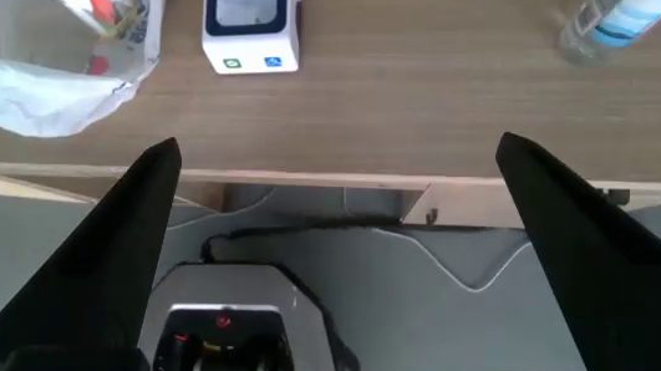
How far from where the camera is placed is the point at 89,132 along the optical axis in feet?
1.50

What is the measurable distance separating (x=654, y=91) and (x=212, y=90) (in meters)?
0.46

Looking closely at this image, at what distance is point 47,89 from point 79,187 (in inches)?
24.63

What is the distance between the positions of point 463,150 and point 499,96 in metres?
0.07

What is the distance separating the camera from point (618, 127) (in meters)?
0.41

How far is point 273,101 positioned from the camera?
44.7cm

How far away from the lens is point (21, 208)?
4.148ft

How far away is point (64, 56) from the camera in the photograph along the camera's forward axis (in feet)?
1.55

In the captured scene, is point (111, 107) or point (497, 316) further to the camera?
point (497, 316)

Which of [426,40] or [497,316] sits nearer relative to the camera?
[426,40]

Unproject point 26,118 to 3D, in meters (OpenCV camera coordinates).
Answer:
(-0.313, -0.068, 0.393)

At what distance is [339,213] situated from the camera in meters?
1.15

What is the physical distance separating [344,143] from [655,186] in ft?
0.99

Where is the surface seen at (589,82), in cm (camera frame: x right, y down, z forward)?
(26.3, -10.5, 42.4)

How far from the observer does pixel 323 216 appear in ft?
3.78

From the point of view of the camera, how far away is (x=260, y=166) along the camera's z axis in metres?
0.43

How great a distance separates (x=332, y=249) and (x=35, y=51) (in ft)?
2.81

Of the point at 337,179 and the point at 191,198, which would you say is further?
the point at 191,198

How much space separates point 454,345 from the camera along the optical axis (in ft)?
3.60

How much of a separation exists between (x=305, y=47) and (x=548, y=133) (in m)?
0.27

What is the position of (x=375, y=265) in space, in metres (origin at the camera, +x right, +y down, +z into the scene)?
(0.123, 0.222, 1.149)
